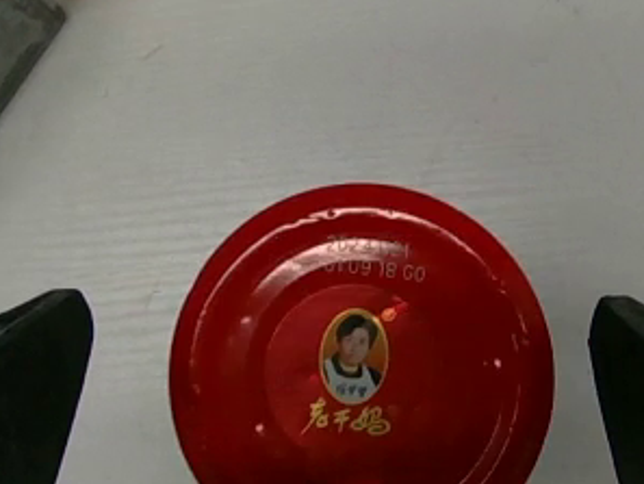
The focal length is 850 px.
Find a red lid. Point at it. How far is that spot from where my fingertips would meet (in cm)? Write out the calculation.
Where the fingertips would meet: pixel (338, 312), depth ≈ 14.9 cm
Red lid: pixel (363, 354), depth ≈ 13.9 cm
Ahead = object depth − fingertip depth = 13.9 − 14.9 = -1.0 cm
Right of the fingertips ≈ 0.4 cm
Down from the fingertips ≈ 0.6 cm
Straight-line distance = √(ahead² + right² + down²) = √((-1.0)² + 0.4² + 0.6²) = 1.2 cm
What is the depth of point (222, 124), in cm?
28.3
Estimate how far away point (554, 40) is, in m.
0.28
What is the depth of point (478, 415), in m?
0.14
